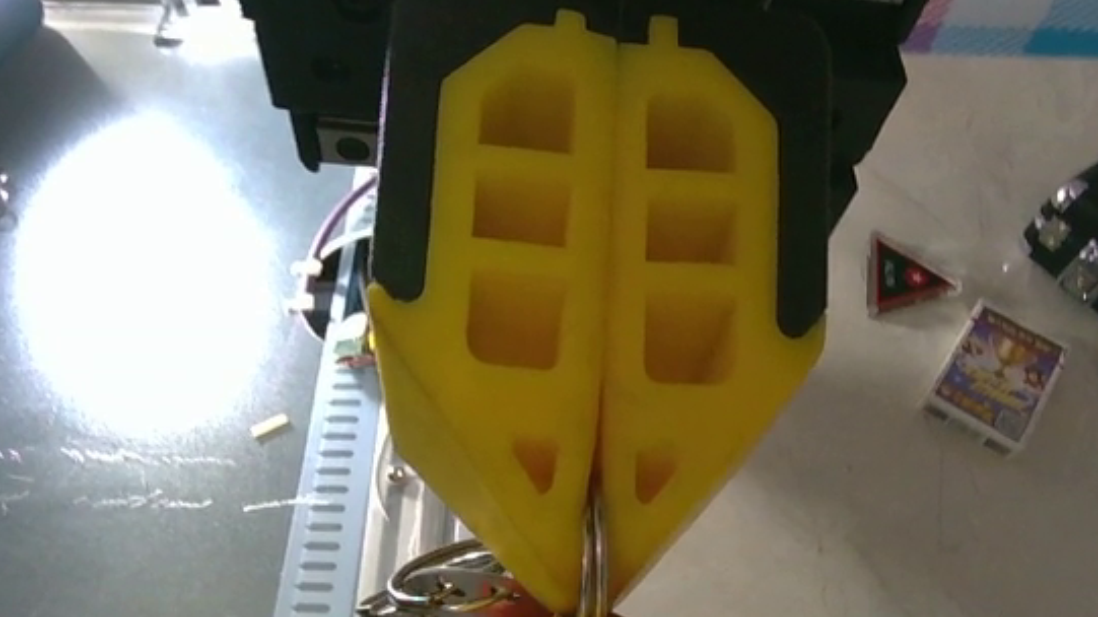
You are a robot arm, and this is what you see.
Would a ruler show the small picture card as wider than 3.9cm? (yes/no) yes
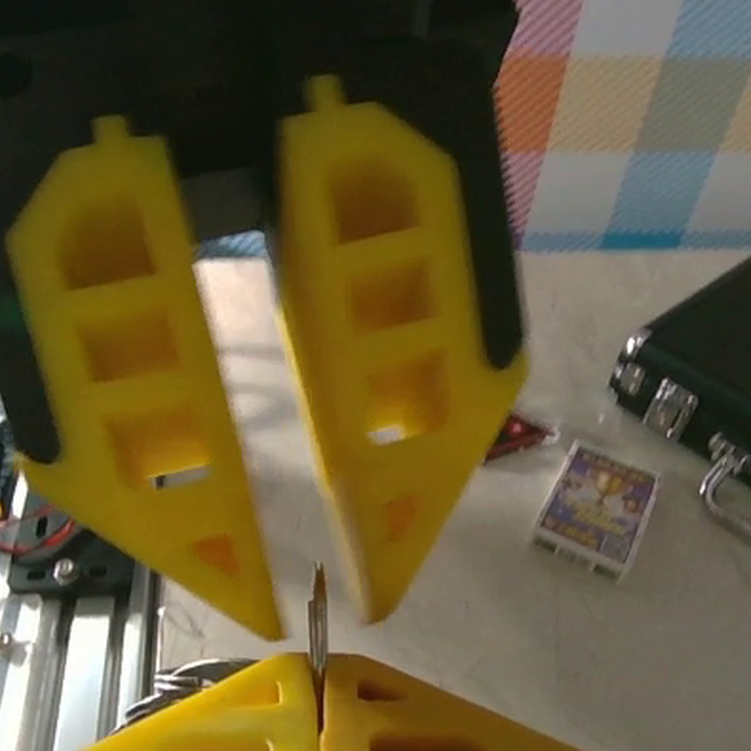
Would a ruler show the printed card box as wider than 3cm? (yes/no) yes
